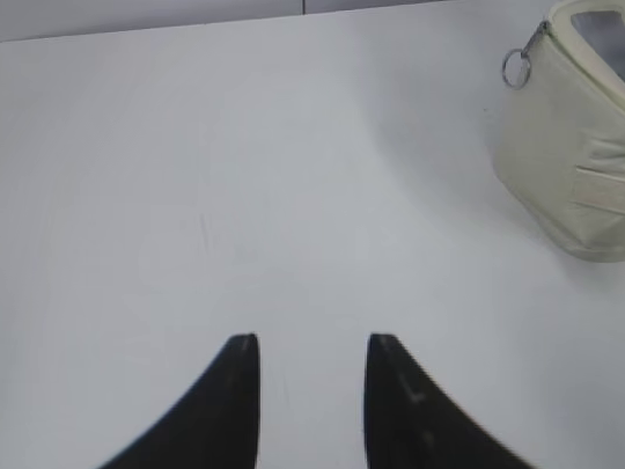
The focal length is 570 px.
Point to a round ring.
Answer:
(517,67)

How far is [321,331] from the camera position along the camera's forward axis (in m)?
0.384

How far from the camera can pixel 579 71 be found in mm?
358

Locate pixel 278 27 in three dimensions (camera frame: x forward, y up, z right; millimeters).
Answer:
(671, 246, -41)

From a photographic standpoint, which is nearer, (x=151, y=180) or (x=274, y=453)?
(x=274, y=453)

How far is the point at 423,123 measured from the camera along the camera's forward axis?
1.779 feet

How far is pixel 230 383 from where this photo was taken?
0.094 m

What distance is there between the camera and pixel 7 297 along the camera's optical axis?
0.407 meters

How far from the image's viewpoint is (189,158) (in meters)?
0.510

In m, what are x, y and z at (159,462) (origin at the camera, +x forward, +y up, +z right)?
(0.073, -0.029, -0.019)

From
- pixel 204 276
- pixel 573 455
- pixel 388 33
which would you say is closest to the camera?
pixel 573 455

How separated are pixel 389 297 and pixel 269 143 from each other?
7.87 inches

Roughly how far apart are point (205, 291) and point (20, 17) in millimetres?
427

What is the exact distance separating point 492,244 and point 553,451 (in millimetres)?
155

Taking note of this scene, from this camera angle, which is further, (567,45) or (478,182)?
(478,182)

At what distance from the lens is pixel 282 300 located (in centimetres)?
40.2

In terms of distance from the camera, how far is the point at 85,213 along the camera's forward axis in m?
0.463

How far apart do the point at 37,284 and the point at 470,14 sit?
56.3 centimetres
